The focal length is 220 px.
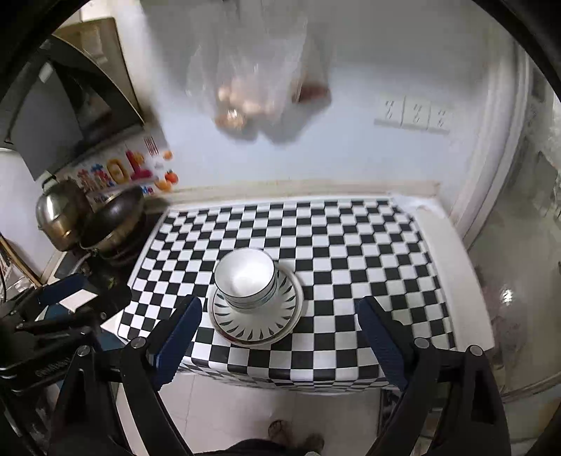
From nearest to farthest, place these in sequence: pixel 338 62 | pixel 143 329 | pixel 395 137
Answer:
pixel 338 62, pixel 143 329, pixel 395 137

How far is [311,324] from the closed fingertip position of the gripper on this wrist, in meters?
0.34

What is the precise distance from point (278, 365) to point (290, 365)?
0.075 ft

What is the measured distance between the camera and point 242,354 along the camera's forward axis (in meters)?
0.40

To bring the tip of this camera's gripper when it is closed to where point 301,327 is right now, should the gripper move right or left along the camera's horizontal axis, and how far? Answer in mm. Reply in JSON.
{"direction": "right", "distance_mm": 46}

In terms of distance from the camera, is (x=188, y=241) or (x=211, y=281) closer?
(x=211, y=281)

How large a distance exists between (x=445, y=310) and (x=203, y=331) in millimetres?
572

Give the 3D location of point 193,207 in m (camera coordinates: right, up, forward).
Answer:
(-0.327, 0.117, 0.770)

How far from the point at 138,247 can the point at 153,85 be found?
21.24 inches

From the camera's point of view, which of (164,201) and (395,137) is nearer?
(395,137)

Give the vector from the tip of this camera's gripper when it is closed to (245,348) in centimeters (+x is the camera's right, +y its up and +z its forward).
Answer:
(-7.3, -19.4, 27.8)

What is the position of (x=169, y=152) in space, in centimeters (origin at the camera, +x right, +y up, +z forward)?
(-38.8, 30.5, 65.2)

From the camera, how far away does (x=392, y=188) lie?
2.168 ft

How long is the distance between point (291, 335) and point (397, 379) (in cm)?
38.0

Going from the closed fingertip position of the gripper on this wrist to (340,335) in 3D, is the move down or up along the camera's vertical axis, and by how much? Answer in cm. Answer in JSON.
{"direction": "down", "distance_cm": 16.3}

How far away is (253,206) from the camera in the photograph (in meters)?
0.72

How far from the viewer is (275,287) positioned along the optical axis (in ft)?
1.32

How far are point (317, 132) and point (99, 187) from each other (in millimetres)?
1041

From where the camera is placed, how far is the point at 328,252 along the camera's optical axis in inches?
21.73

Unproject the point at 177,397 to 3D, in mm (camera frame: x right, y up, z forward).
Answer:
(-608, -948, 923)

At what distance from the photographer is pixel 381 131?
1.734ft

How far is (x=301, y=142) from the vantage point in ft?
1.97

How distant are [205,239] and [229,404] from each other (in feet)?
3.08

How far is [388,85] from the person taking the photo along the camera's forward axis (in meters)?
0.42

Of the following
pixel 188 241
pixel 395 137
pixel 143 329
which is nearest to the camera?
pixel 143 329

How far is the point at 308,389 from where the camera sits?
51.6cm

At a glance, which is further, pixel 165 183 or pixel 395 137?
pixel 165 183
